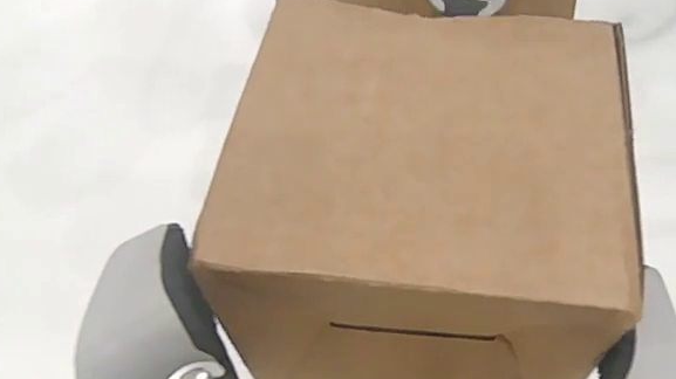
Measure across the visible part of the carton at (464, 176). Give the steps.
Physical size ≈ 8.4 cm
Edge pixels: (240, 102), (638, 234)
Apparent size = √((638 - 240)² + (234 - 102)²) = 419 px
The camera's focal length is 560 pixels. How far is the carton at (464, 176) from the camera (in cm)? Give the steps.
Depth = focal length × physical size / apparent size = 560 × 8.4 / 419 = 11.2 cm
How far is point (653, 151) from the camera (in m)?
0.23
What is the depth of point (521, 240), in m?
0.10
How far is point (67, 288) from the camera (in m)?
0.18
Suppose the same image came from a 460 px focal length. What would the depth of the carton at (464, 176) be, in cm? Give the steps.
Depth = focal length × physical size / apparent size = 460 × 8.4 / 419 = 9.2 cm
